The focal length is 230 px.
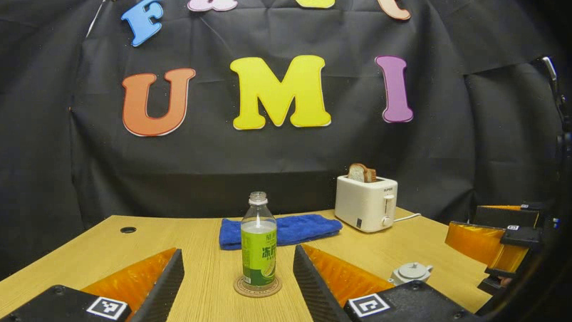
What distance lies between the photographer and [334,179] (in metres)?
0.764

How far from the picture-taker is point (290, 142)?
2.401ft

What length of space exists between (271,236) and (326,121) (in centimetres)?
52.4

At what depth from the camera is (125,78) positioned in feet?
2.166

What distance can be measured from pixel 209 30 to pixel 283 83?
0.393 m

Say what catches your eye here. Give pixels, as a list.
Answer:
- water bottle (258, 241)
- teapot (411, 271)

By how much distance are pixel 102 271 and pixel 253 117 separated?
2.125 feet

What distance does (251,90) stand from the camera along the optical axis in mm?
716

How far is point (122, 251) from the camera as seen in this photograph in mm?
392

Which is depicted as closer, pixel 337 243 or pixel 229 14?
pixel 337 243

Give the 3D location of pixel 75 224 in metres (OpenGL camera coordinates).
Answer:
(-0.791, -0.299, -0.563)

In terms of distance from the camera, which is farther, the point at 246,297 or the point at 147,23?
the point at 147,23

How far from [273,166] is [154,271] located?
0.624 meters

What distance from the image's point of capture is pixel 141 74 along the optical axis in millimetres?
673

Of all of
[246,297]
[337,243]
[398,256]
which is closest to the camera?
[246,297]

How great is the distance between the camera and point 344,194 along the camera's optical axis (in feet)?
2.249

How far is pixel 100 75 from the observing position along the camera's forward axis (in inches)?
24.80

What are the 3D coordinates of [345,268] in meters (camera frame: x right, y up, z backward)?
(0.039, -0.072, -0.122)
